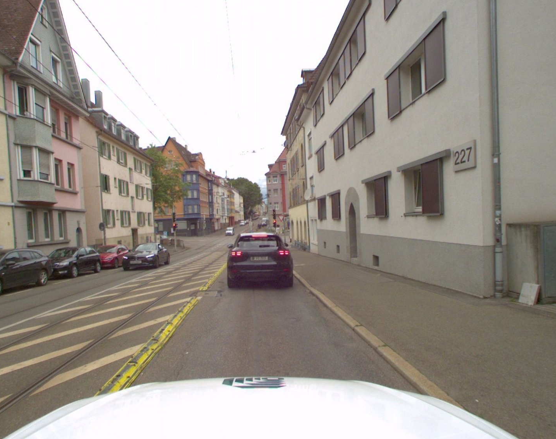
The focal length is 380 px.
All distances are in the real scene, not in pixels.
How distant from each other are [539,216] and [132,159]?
37.4 meters

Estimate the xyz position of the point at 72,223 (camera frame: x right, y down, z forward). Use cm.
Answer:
(-1397, 27, 2452)

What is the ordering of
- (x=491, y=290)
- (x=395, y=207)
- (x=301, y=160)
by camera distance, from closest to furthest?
1. (x=491, y=290)
2. (x=395, y=207)
3. (x=301, y=160)

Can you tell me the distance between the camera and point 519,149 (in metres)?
7.48

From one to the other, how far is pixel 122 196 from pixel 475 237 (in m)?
33.2

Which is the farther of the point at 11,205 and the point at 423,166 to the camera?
the point at 11,205

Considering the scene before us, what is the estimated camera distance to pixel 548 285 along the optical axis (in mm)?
6584

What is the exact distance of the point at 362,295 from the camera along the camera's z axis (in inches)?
354

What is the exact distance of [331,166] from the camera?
19.9 metres

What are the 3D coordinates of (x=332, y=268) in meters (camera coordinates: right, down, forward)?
(2.23, 2.03, 15.91)

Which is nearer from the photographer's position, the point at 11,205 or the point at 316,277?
the point at 316,277

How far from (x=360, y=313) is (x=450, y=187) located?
355cm

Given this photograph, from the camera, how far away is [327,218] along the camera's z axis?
2145 centimetres

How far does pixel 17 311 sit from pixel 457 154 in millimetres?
10550

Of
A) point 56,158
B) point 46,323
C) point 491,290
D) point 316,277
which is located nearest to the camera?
point 46,323

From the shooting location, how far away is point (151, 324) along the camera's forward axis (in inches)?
262

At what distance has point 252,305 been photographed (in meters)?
8.44

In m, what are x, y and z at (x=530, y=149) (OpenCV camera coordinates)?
(4.67, -1.27, 7.49)

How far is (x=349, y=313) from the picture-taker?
23.4 ft

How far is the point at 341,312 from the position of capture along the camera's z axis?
23.8 feet

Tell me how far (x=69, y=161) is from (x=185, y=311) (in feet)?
72.3

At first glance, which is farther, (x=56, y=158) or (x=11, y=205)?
(x=56, y=158)

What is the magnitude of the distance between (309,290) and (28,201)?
16670 millimetres
